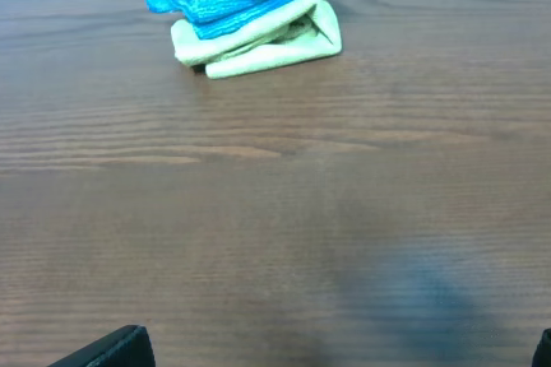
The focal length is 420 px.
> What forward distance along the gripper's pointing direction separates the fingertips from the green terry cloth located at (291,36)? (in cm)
Something like 34.9 centimeters.
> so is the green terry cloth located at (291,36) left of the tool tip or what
yes
